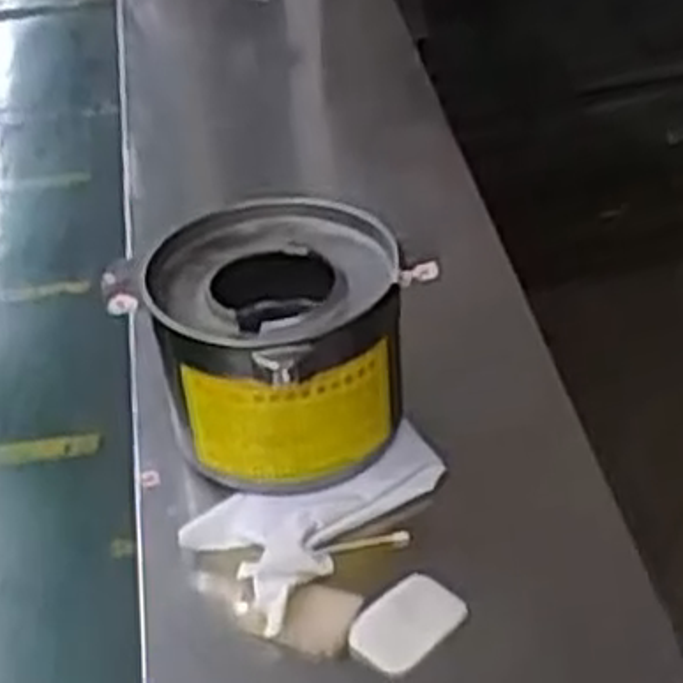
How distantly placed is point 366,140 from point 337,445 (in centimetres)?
104.0

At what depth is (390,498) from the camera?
68.5 cm

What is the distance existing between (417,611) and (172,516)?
0.16 m

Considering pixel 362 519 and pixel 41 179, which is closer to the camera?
pixel 362 519

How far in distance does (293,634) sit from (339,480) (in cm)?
10.7

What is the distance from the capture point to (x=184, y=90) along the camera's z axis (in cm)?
147.7

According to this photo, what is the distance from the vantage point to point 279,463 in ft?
2.23

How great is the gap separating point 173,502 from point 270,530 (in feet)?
0.21

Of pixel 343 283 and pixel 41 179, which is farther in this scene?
pixel 41 179

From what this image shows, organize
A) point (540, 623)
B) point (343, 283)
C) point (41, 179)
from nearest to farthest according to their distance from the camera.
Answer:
point (540, 623) → point (343, 283) → point (41, 179)

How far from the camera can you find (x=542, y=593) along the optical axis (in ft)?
2.11

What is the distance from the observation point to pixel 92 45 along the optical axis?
1213 mm

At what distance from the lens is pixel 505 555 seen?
26.04 inches

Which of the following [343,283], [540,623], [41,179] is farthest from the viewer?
[41,179]

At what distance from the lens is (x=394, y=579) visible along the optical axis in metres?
0.64

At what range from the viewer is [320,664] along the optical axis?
60.6 cm

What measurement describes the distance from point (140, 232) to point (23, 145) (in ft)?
0.57

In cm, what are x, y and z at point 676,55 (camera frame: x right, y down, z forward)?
(48.8, -41.2, 188.0)

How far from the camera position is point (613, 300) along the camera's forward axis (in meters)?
1.88

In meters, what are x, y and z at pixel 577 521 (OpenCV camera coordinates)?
(0.132, 0.101, 0.685)

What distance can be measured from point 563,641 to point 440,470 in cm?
12.6

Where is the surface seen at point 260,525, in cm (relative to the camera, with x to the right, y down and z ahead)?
(-4.5, 10.1, 67.5)
